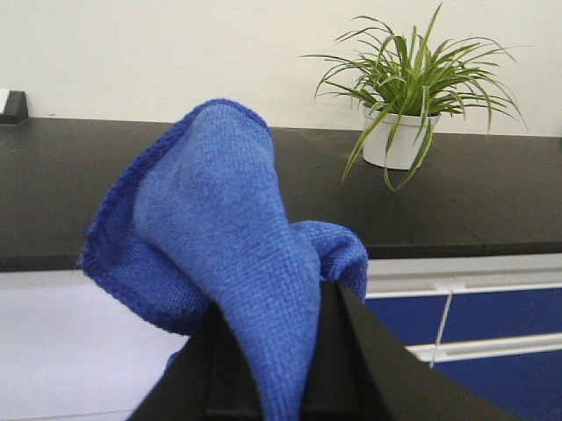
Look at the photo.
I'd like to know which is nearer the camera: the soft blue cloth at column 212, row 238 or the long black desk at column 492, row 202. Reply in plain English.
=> Of the soft blue cloth at column 212, row 238 and the long black desk at column 492, row 202, the lower depth value goes to the soft blue cloth.
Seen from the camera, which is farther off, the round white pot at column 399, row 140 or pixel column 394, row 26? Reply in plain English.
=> Comparing how far the round white pot at column 399, row 140 and pixel column 394, row 26 are from the camera, the farther is pixel column 394, row 26.
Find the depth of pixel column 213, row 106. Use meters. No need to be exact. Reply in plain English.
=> Pixel column 213, row 106 has a depth from the camera of 0.13 m.
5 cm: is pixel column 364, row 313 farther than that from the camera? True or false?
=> true
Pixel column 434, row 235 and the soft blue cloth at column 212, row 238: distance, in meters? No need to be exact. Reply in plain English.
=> Between pixel column 434, row 235 and the soft blue cloth at column 212, row 238, the distance is 0.69 m.
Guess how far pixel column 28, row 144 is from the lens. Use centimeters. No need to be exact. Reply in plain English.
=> From where the picture was taken, pixel column 28, row 144 is about 98 cm away.
